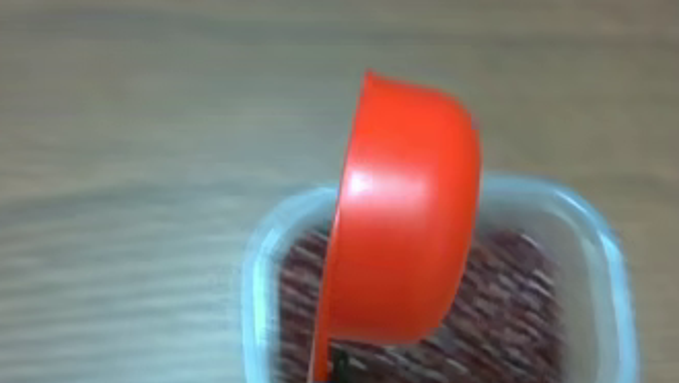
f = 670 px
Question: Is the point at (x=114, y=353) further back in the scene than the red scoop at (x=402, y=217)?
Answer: yes

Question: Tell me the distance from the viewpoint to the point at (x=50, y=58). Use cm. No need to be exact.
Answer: 36 centimetres

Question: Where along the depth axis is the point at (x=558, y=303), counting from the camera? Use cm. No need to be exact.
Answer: 31 centimetres

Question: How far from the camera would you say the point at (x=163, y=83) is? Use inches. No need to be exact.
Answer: 14 inches

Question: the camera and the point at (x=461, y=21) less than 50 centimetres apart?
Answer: yes

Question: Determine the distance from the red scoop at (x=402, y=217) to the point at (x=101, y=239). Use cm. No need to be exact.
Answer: 24 centimetres

